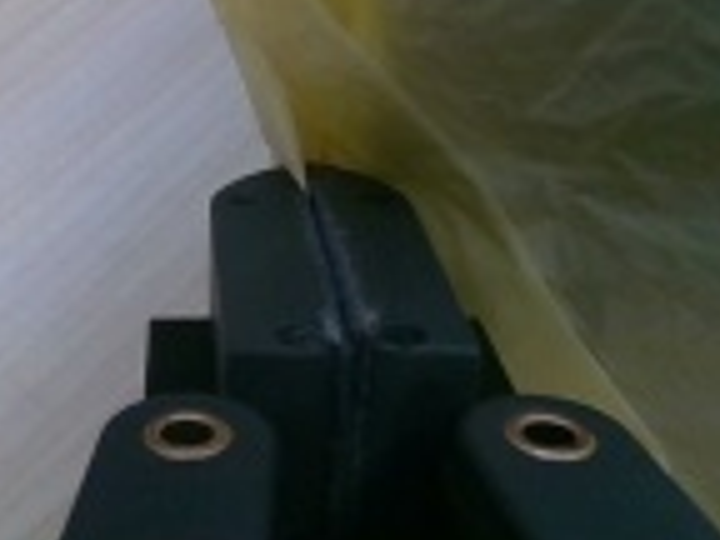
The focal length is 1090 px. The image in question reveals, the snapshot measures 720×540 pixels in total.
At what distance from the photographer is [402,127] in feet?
0.42

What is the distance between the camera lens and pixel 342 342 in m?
0.09

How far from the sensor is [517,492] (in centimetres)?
7.2

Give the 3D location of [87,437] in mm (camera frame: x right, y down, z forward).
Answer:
(-61, 37, 238)

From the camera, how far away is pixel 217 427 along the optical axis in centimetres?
7.5

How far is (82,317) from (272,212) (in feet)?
0.50

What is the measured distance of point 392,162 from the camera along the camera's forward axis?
13.0 cm

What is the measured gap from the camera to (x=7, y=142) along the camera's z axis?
27.0 centimetres

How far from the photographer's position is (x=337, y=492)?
8.6 centimetres

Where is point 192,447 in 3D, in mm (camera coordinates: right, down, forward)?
(-12, 12, 76)

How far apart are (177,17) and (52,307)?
0.10 metres

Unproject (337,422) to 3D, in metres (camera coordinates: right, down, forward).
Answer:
(-0.002, 0.012, 0.085)

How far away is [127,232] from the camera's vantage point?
0.867 ft

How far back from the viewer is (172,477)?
0.229 ft
